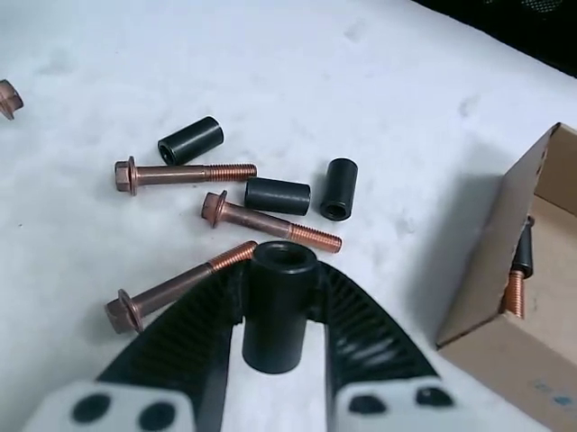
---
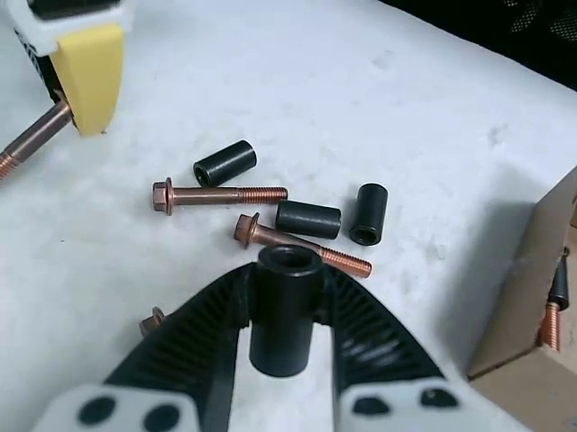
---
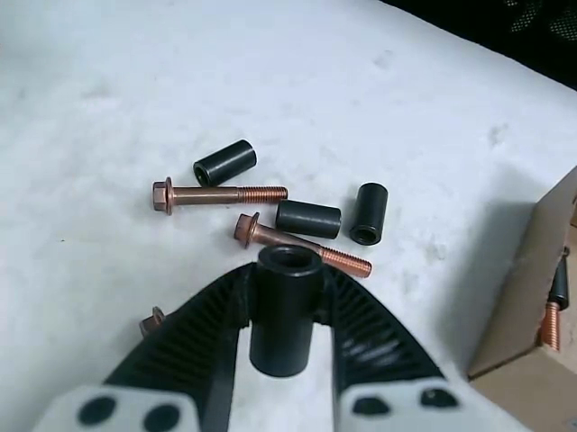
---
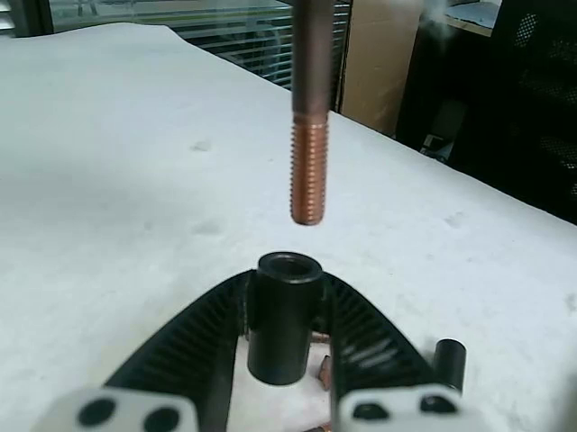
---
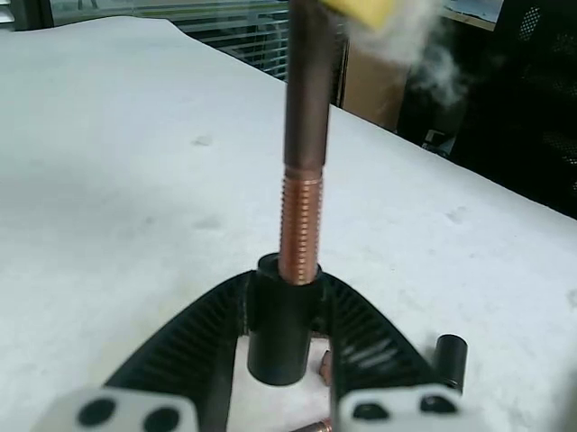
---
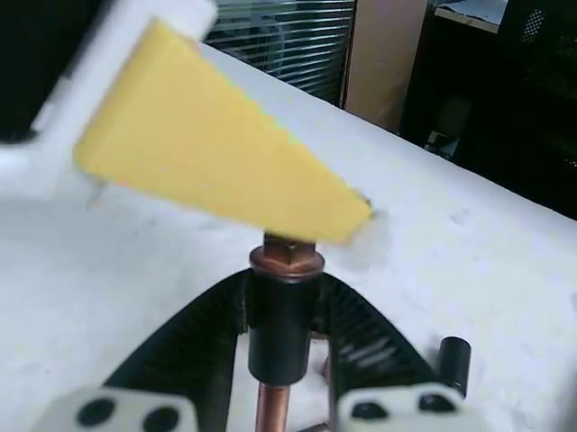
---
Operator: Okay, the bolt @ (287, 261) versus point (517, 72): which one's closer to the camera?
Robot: the bolt @ (287, 261)
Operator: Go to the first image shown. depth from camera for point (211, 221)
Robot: about 20.1 cm
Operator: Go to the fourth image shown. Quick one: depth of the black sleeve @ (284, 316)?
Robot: about 12.2 cm
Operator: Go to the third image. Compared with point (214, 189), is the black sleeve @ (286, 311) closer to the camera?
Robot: yep
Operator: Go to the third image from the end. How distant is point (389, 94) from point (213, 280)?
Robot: about 138.4 cm
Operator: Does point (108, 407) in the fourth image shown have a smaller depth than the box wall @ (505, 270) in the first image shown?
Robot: yep
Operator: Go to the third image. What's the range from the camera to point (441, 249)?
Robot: about 23.6 cm
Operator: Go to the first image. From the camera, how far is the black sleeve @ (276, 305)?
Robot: about 12.1 cm
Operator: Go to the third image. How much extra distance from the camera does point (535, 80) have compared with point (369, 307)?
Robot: about 25.5 cm
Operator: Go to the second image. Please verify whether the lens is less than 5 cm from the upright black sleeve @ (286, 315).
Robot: nope
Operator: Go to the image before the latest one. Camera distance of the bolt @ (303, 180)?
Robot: about 10.5 cm
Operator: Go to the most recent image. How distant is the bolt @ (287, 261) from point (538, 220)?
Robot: about 33.5 cm
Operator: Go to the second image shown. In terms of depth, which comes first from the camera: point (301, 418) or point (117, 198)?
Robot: point (301, 418)
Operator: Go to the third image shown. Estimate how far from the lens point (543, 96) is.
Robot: about 34.9 cm
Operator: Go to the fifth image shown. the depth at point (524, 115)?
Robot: about 55.1 cm
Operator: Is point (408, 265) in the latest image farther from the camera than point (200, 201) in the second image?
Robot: yep
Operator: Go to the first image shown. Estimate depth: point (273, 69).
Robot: about 29.2 cm
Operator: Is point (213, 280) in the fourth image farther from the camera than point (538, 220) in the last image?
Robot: nope
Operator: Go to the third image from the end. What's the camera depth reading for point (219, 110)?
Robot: about 44.5 cm
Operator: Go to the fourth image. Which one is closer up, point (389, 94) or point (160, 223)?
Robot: point (160, 223)
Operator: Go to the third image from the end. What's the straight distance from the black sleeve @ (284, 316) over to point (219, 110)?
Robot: about 36.4 cm
